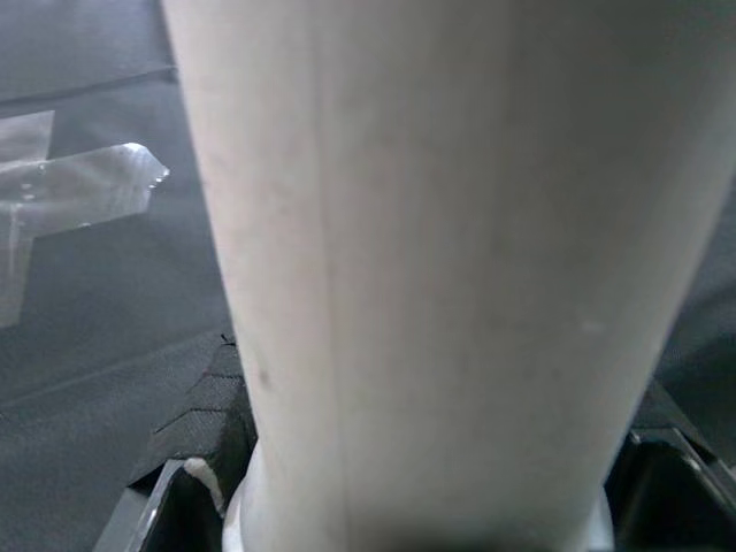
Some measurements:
> what depth is the point at (48, 375) at
(Unit: inches)
Roughly 5.9 inches from the viewpoint.
> what depth is the point at (248, 200) at
(Unit: inches)
Roughly 1.8 inches from the viewpoint.
> what depth is the point at (96, 83) at
(Unit: inches)
Roughly 10.4 inches from the viewpoint.
> what depth is the point at (451, 421) at
(Unit: inches)
Roughly 2.0 inches from the viewpoint.
